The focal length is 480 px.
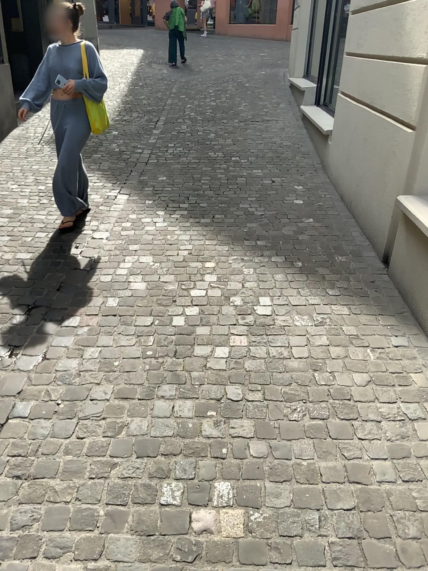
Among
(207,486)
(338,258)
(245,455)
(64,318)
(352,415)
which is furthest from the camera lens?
(338,258)

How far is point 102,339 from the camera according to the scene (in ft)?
8.43

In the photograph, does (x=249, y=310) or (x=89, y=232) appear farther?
(x=89, y=232)

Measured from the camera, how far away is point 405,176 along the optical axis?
303cm

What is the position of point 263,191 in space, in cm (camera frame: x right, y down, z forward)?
(51, -89, 486)

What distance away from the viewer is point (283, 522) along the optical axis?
161 centimetres

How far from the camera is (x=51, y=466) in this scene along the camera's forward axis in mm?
1812

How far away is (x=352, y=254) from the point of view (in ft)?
11.6

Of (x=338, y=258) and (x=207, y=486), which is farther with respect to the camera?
(x=338, y=258)

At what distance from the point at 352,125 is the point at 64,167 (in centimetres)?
261

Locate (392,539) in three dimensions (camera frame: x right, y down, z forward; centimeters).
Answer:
(59, 85, 155)

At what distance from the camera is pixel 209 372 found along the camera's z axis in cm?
232

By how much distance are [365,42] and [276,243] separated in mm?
1981

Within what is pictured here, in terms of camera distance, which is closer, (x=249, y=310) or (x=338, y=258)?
(x=249, y=310)

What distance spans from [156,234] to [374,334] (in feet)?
6.54

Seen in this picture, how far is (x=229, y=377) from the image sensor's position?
2.29 m

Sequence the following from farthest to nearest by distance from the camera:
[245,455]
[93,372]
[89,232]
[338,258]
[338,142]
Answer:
[338,142], [89,232], [338,258], [93,372], [245,455]

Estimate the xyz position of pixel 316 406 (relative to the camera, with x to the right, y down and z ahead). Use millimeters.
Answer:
(458, 560, 2105)

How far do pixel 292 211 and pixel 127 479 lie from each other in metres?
3.10

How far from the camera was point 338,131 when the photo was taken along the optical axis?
4.91 m

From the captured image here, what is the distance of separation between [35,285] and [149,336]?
1.02 metres

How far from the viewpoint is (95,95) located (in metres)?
3.75

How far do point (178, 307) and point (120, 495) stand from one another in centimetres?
131
